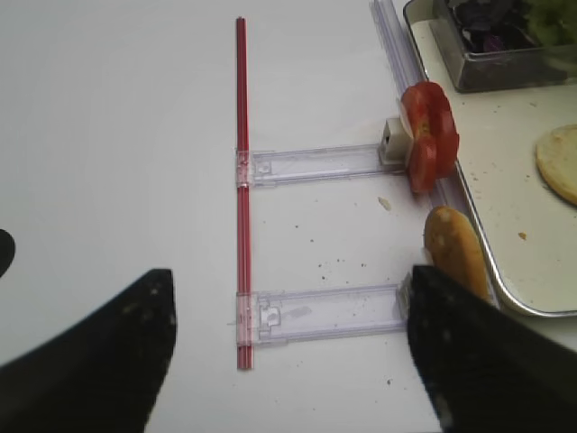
1. I'd like the distance from the camera to the spot at pixel <519, 78>. Use centimeters. Reply in plain English.
I'd estimate 40.1cm.
2. By how much does the camera's distance to the spot at pixel <7, 50> exceed its distance to the spot at pixel <215, 222>, in centimeters? Reply in plain English.
11.0cm.
3. What distance is the spot at pixel <268, 172> from the camera at, in centimeters? Reply in plain English.
The depth is 37.7cm.
4. What's the camera's distance to the spot at pixel <321, 63>, in centimeters? Reply in plain English.
44.8cm or so.
